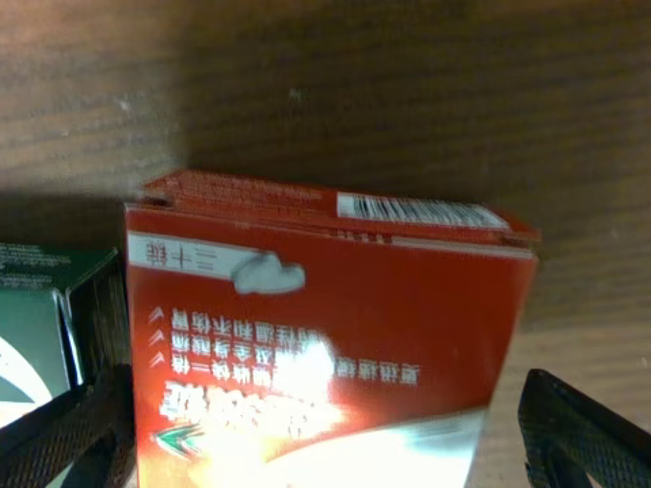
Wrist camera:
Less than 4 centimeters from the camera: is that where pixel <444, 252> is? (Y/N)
N
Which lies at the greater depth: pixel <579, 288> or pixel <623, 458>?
pixel <579, 288>
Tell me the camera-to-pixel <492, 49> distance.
about 8.9 centimeters
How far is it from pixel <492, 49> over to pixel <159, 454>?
about 10.4 centimeters
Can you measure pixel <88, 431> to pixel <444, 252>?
about 6.5 centimeters
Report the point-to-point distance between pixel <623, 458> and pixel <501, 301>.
about 3.0 centimeters
